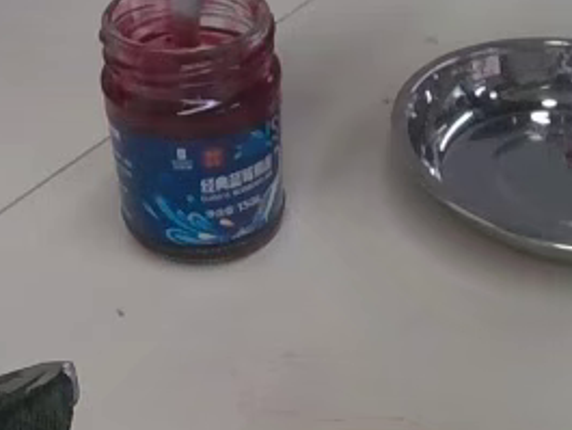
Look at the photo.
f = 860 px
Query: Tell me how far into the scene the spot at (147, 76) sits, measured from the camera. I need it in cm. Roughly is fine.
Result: approximately 25 centimetres
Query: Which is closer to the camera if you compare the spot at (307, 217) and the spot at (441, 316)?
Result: the spot at (441, 316)
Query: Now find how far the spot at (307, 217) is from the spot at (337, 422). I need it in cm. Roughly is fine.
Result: approximately 10 centimetres
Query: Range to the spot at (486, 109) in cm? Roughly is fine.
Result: approximately 36 centimetres
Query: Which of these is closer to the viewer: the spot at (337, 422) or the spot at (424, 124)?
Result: the spot at (337, 422)
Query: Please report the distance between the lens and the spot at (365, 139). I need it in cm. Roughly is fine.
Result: approximately 36 centimetres
